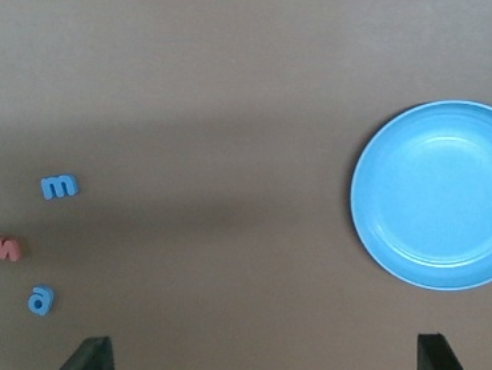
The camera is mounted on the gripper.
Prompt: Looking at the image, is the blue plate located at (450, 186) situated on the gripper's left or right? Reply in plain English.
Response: Right, judging by the image.

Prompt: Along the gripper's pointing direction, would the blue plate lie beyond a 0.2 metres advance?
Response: Yes.

